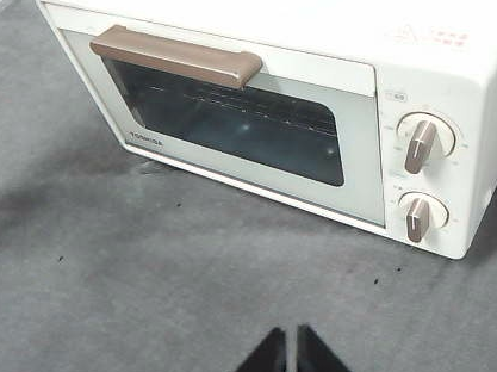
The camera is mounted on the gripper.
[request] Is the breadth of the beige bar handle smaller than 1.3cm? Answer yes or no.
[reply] no
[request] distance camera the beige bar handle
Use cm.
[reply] 36.3
